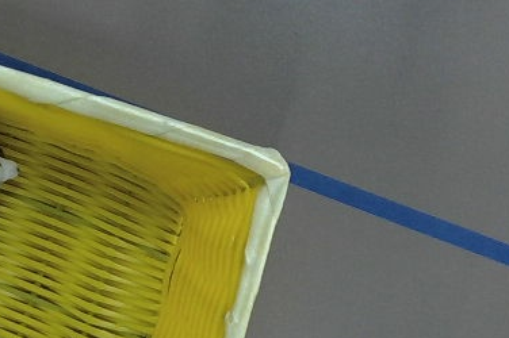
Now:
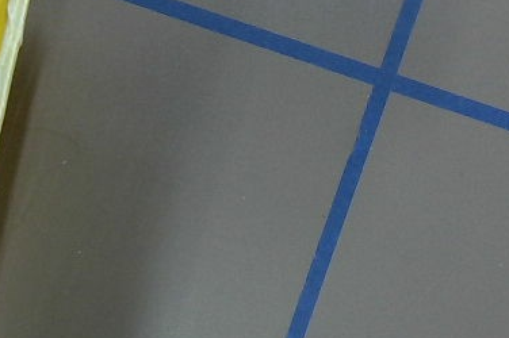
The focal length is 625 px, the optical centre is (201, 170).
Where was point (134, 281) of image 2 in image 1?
out of view
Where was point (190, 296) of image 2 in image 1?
out of view
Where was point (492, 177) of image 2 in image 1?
out of view
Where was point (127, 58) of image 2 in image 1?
[329, 262]
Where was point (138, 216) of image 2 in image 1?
out of view
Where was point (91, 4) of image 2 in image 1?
[290, 200]
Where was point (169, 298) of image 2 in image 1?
out of view
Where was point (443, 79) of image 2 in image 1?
out of view
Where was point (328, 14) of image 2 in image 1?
out of view
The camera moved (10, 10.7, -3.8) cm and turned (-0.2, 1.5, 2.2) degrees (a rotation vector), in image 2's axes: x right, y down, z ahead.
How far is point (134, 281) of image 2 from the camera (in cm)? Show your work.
Match in image 1: out of view, so can't triangulate
Depth by eye ≈ 36.1 cm
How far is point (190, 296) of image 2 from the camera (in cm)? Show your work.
Match in image 1: out of view, so can't triangulate
Depth by eye ≈ 36.2 cm
